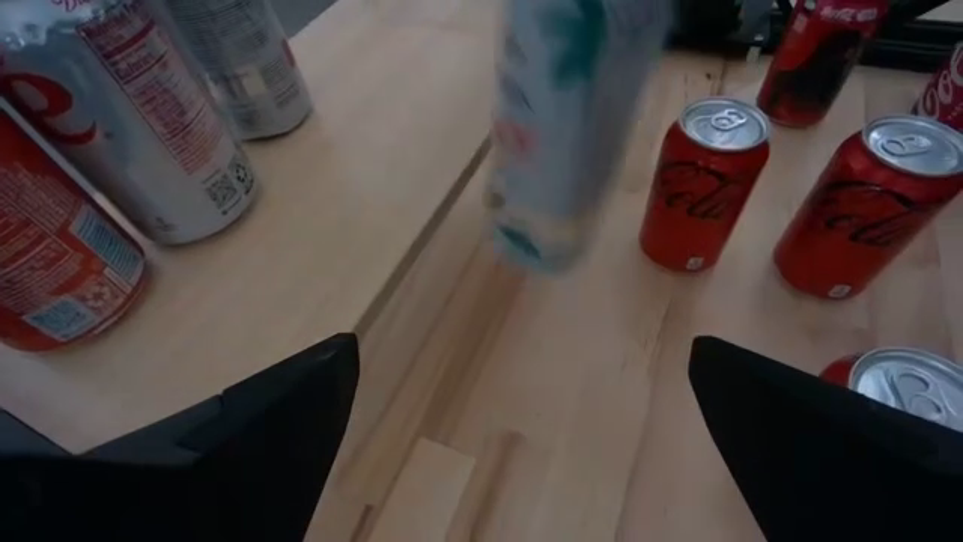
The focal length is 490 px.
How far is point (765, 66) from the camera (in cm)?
54.4
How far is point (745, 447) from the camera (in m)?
0.09
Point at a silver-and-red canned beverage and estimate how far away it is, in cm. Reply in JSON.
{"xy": [98, 82], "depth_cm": 17.8}
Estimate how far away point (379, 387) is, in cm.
35.1
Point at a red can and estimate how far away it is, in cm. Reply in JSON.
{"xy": [831, 29], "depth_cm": 40.5}
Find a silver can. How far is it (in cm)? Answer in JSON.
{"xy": [229, 29], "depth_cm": 23.4}
